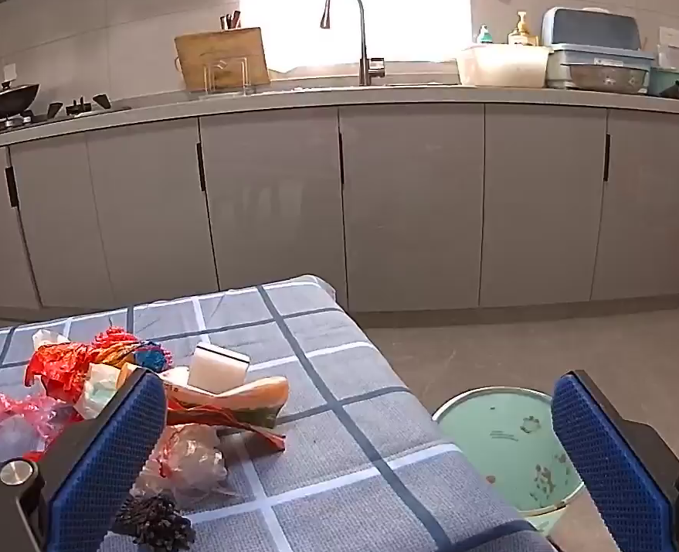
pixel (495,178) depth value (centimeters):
135
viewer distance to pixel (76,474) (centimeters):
7
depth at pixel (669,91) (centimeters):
133
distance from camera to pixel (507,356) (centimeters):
139
